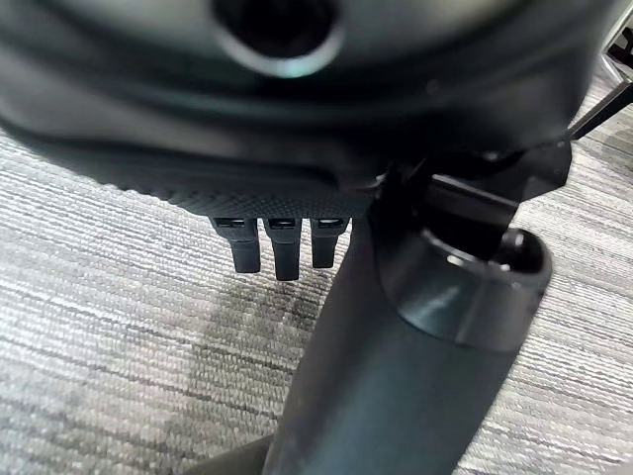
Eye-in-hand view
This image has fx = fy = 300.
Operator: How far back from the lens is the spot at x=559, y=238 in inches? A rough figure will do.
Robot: From where the picture was taken, the spot at x=559, y=238 is about 14 inches away.
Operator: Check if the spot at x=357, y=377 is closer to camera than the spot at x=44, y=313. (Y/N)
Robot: Y
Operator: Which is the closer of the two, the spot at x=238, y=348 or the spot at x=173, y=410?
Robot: Of the spot at x=238, y=348 and the spot at x=173, y=410, the shallower in depth is the spot at x=173, y=410.
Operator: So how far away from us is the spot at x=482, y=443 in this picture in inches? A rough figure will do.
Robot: In camera coordinates, the spot at x=482, y=443 has a depth of 7 inches.
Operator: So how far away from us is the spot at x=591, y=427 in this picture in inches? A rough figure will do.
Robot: Seen from the camera, the spot at x=591, y=427 lies at a depth of 8 inches.
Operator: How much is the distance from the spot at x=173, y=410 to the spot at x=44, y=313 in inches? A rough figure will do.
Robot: The straight-line distance between the spot at x=173, y=410 and the spot at x=44, y=313 is 4 inches.
